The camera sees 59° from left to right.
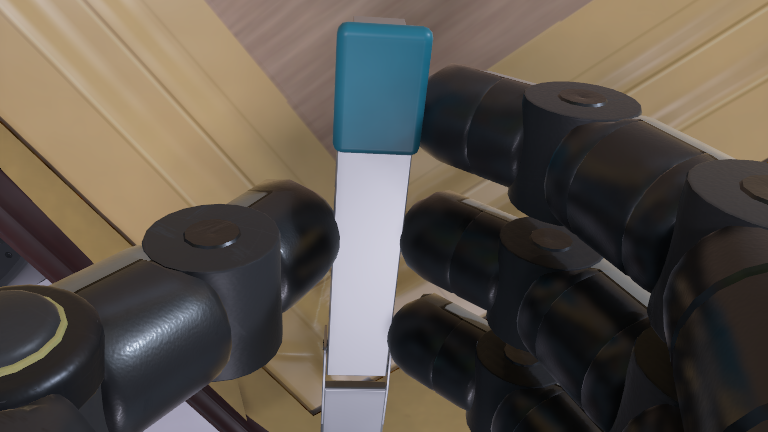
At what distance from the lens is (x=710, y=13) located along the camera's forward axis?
20.3 cm

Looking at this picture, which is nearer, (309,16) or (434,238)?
(434,238)

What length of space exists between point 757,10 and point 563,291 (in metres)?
0.131

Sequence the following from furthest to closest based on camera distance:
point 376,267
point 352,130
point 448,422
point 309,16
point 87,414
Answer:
1. point 448,422
2. point 309,16
3. point 376,267
4. point 352,130
5. point 87,414

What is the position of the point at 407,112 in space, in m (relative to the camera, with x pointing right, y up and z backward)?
(0.005, 0.020, -0.133)

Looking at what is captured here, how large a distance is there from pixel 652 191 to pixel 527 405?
0.061 metres

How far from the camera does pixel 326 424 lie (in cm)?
19.3

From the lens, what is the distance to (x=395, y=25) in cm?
12.5

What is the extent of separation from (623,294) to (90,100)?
16.5 cm

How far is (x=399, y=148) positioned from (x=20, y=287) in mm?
72

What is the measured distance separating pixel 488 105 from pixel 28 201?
0.658 ft

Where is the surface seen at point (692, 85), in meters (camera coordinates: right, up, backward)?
(0.097, 0.041, -0.211)

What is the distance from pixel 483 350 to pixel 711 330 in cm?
8.4

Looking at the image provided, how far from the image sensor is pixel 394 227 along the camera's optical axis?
15.4cm

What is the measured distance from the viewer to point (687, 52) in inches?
8.12

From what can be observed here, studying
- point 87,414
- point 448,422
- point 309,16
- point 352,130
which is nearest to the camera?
point 87,414

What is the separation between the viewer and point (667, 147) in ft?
0.338

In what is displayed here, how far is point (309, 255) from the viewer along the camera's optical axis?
0.141 meters

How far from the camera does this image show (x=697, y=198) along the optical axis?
0.292ft

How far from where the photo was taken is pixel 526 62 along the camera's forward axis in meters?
0.209

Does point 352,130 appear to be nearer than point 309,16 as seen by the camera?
Yes

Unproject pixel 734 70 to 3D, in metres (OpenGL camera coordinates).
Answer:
(0.108, 0.045, -0.208)

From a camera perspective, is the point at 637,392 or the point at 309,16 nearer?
the point at 637,392
